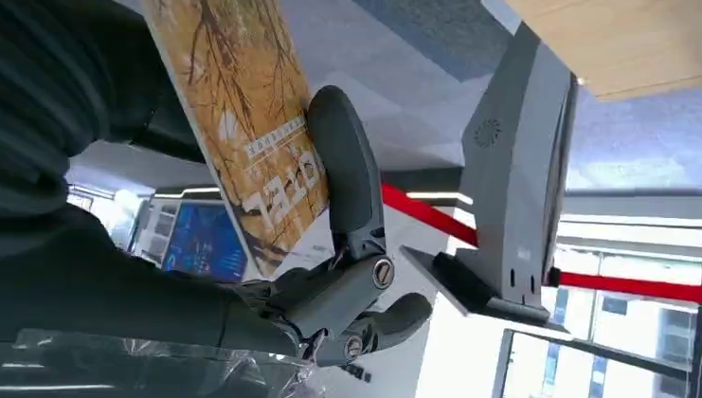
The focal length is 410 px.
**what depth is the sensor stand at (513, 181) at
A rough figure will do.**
About 113 cm.

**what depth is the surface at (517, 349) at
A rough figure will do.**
About 367 cm.

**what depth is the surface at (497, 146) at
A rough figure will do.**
About 119 cm.

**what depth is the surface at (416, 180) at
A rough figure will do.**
About 374 cm.

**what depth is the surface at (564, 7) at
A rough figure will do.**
About 35 cm.

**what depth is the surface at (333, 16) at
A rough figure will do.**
About 176 cm.

